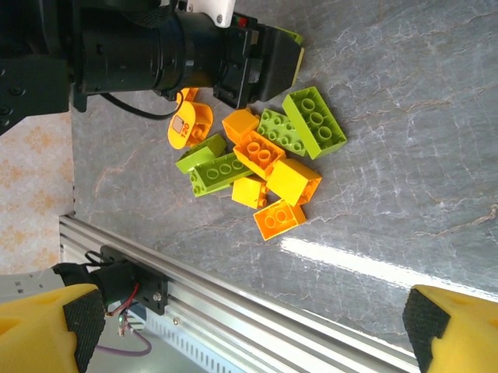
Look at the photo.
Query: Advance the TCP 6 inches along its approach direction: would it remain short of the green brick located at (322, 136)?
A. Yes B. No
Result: A
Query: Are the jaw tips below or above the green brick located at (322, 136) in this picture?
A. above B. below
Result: B
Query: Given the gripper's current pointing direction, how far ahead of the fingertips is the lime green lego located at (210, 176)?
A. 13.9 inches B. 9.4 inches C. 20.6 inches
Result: B
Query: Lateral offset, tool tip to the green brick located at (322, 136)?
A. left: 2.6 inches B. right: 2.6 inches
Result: B
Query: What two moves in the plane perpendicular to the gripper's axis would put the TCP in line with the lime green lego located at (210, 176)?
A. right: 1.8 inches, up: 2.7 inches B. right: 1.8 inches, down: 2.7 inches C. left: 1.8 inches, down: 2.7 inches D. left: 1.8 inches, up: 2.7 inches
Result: C
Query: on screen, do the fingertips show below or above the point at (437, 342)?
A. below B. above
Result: B
